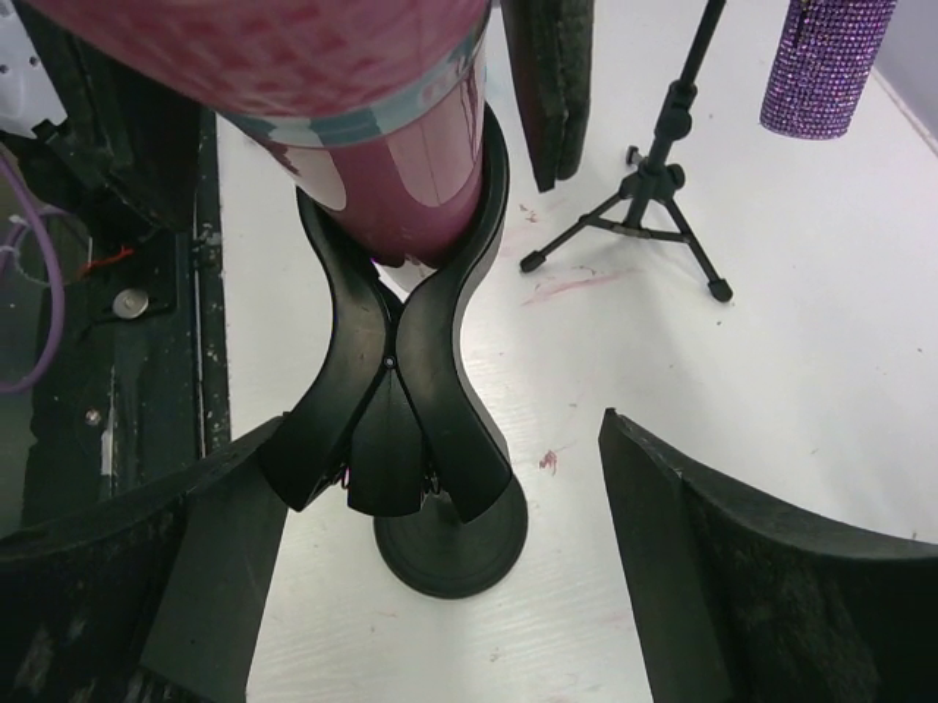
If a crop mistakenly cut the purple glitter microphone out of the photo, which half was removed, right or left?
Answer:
right
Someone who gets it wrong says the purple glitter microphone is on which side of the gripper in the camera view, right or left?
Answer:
left
